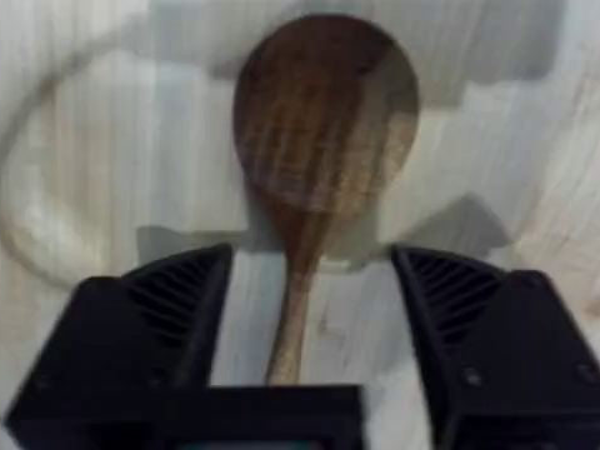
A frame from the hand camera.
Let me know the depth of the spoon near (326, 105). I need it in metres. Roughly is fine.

0.17 metres

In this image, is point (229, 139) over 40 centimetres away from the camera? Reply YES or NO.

NO

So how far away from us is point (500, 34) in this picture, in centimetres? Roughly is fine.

17 centimetres

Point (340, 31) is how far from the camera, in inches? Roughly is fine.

6 inches

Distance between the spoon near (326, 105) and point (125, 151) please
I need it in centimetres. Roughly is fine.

9 centimetres

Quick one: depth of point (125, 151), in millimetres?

192 millimetres

